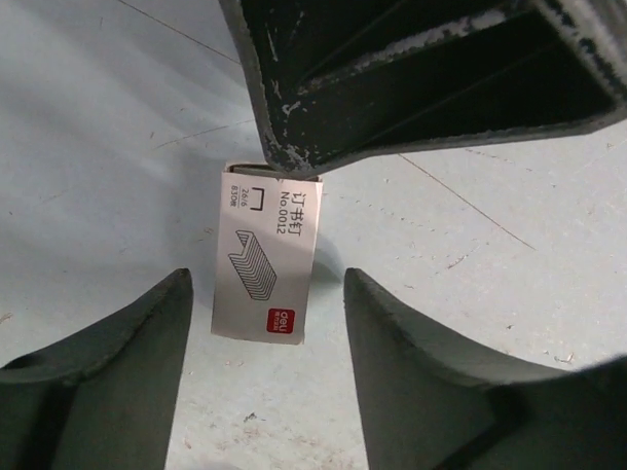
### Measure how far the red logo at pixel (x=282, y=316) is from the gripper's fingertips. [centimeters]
1.5 cm.

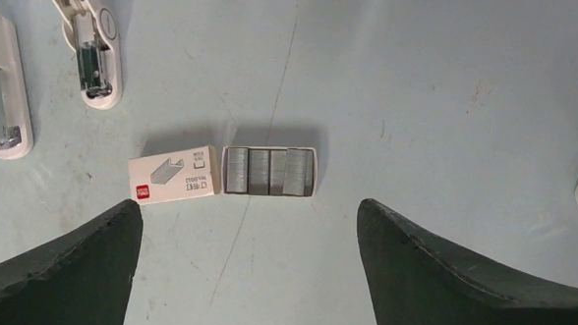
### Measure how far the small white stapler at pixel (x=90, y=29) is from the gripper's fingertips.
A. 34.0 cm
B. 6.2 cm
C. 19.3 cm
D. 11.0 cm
C

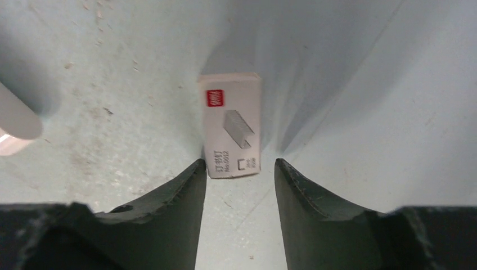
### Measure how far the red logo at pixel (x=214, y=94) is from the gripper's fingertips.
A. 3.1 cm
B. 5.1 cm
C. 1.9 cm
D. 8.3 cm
B

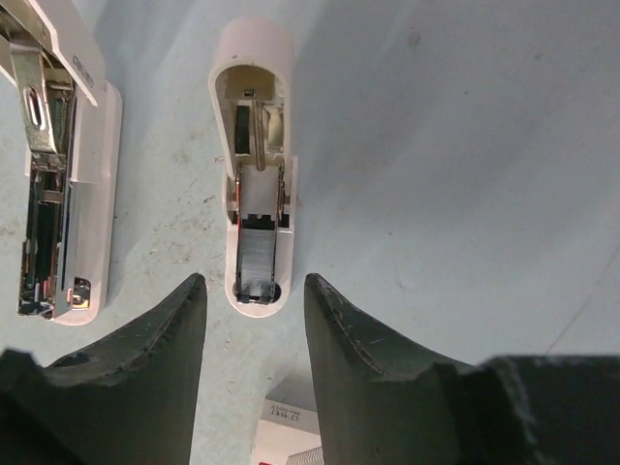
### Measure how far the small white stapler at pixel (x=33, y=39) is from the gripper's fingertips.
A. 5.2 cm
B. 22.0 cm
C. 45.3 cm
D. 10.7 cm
D

